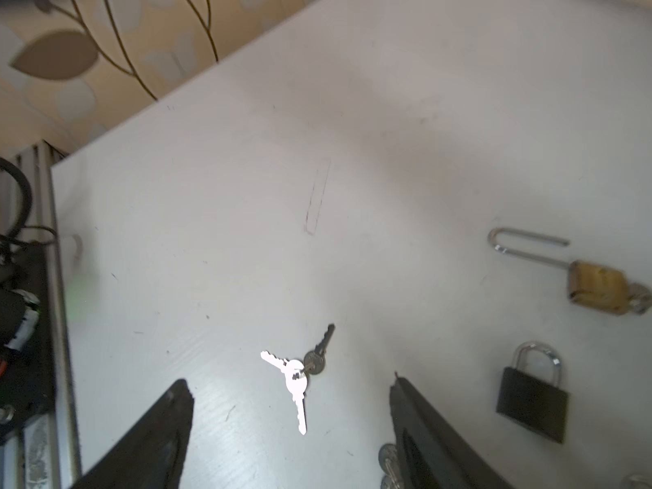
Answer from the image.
Estimate the sideways and vertical offset of the shut black padlock located at (531, 404) from the gripper's line of sight. [mm] Digits only. Count right and down as positive.
Answer: [149, 75]
Distance from the end of the fingers to the long-shackle brass padlock located at (598, 287), please. [mm] Digits only.
Answer: 232
Would the hand remain short of the shut black padlock located at (531, 404) following a 100 millimeters forward move along its axis? Write 1 for yes and 0 for no.
Answer: 0
